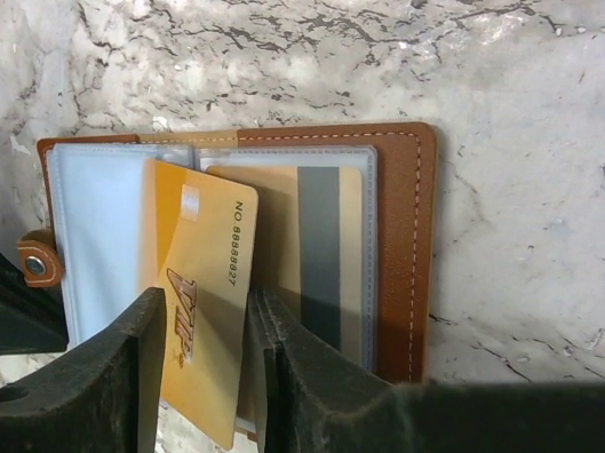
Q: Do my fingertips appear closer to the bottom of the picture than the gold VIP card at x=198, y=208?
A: yes
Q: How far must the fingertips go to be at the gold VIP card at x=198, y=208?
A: 1.1 inches
